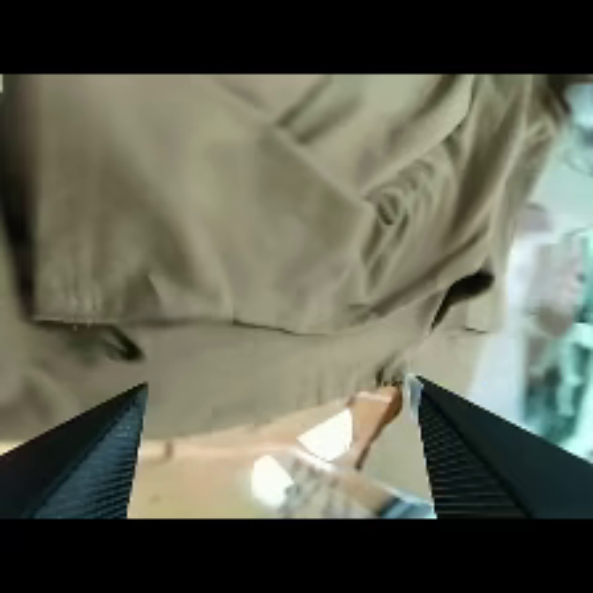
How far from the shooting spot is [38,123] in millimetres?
252

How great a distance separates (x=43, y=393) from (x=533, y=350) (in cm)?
69.7

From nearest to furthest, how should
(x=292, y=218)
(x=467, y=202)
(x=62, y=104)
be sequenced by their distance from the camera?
(x=62, y=104)
(x=292, y=218)
(x=467, y=202)

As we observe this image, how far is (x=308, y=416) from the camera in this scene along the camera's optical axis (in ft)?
1.458

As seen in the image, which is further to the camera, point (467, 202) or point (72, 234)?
point (467, 202)

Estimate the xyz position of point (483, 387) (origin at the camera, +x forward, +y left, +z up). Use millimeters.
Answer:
(728, -236, -93)

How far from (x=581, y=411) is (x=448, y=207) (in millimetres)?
523

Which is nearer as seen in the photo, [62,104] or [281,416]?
[62,104]

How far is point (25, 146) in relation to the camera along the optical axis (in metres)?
0.251

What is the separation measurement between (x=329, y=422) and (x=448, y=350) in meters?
0.205

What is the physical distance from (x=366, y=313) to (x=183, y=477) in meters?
0.182

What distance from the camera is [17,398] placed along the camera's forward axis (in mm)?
271

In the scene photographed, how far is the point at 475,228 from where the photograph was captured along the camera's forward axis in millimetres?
543

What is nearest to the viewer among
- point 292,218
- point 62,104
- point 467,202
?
point 62,104

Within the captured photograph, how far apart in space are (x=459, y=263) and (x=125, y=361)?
0.327 m

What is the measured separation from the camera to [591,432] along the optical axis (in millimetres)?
940

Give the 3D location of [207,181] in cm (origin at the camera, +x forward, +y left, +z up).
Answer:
(32.4, 3.5, 6.4)

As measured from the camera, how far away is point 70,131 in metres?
0.262

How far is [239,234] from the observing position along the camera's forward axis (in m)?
0.350

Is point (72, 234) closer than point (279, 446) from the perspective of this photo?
Yes

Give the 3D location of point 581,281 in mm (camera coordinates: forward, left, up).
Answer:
(859, -412, 34)

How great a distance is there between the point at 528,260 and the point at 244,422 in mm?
503

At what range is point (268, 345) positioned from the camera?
389 mm
